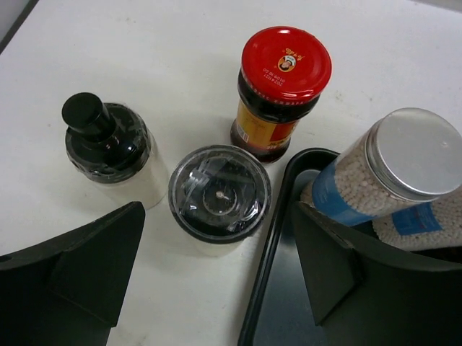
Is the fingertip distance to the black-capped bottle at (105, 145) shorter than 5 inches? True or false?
True

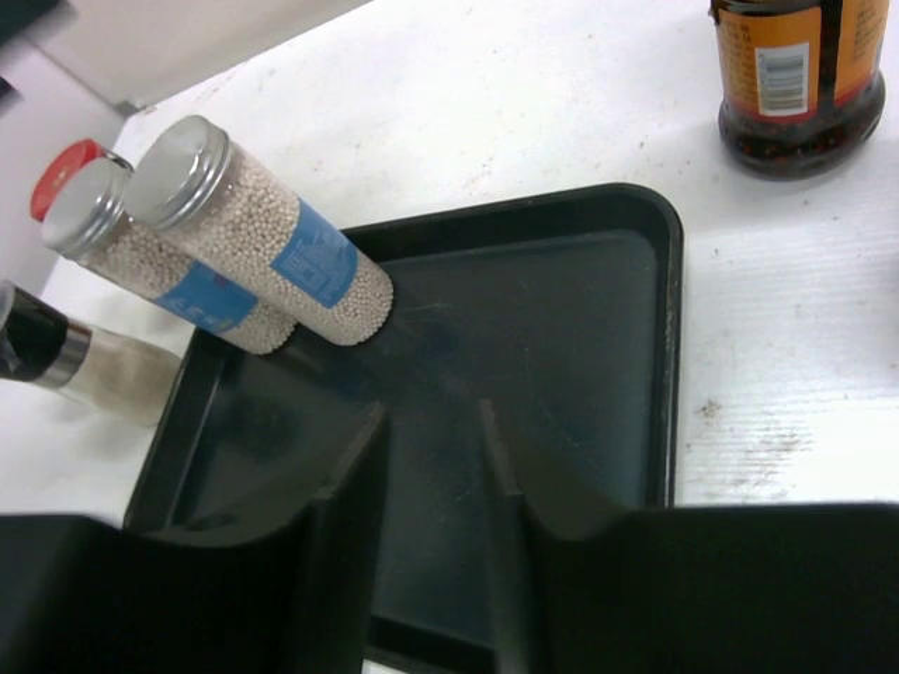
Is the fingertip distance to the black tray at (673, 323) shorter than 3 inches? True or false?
False

